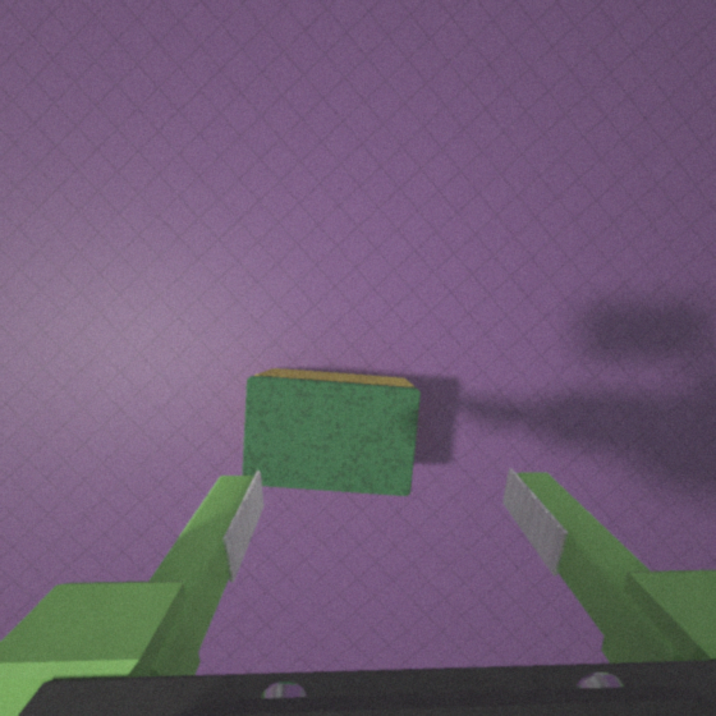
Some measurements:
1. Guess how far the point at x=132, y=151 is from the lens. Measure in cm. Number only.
17.2
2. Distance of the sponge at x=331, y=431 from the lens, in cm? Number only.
14.5
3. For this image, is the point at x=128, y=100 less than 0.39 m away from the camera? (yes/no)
yes
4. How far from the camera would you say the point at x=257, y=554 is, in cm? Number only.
19.3
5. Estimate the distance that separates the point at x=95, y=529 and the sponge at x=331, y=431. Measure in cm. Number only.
19.7
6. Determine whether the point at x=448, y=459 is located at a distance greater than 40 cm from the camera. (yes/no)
no
